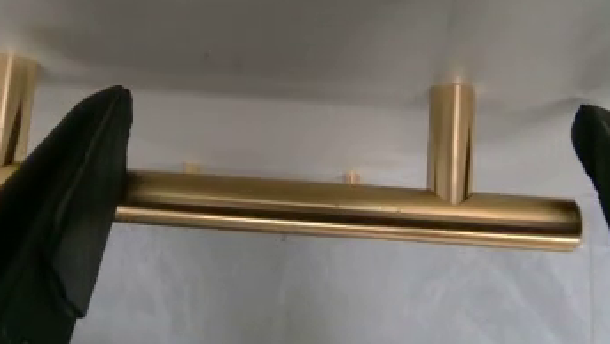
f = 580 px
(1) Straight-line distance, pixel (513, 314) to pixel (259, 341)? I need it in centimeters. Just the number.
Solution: 23.6
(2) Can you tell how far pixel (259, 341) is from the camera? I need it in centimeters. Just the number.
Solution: 54.5
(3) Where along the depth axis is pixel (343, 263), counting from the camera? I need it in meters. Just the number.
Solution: 0.543
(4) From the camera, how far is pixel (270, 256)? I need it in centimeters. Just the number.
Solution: 54.4
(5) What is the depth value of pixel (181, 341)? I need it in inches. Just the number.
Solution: 21.5
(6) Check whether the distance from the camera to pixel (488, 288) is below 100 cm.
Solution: Yes.
